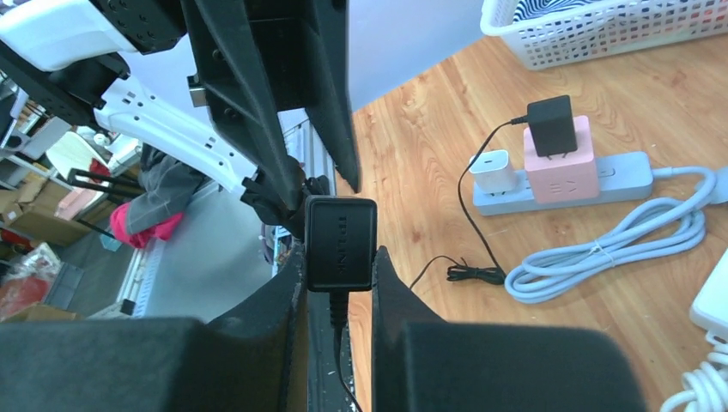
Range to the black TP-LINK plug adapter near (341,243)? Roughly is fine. That's 13 cm.
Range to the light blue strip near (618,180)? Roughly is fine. That's 36 cm.
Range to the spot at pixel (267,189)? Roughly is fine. That's 49 cm.
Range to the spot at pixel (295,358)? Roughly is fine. That's 9 cm.
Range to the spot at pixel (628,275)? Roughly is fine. That's 34 cm.
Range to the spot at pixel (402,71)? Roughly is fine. That's 76 cm.
